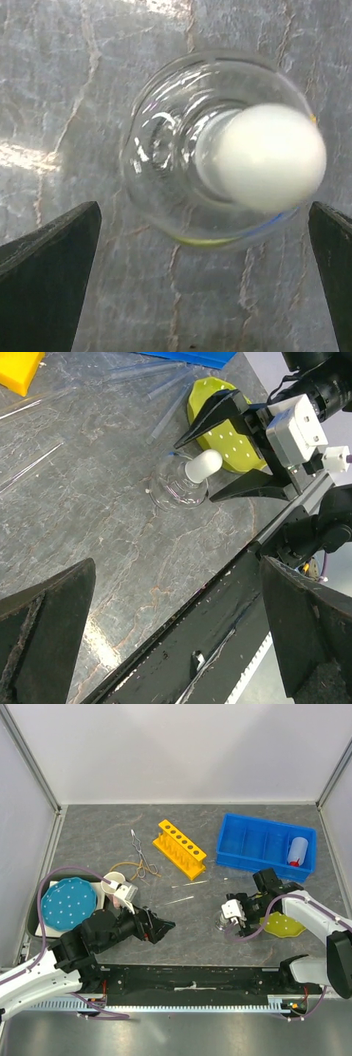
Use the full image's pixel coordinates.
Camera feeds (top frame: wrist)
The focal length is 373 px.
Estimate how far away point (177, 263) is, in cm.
19.1
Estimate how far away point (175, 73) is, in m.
0.179
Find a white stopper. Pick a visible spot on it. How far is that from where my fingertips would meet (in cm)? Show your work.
Where the fingertips would meet: at (203, 215), depth ≈ 14.9 cm
White stopper: at (265, 158), depth ≈ 8.2 cm
Forward = object depth - fingertip depth = 8.2 - 14.9 = -6.7 cm
Right of the fingertips ≈ 1.5 cm
Down from the fingertips ≈ -2.2 cm
Distance = √(forward² + right² + down²) = √((-6.7)² + 1.5² + (-2.2)²) = 7.2 cm
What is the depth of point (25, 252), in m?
0.096
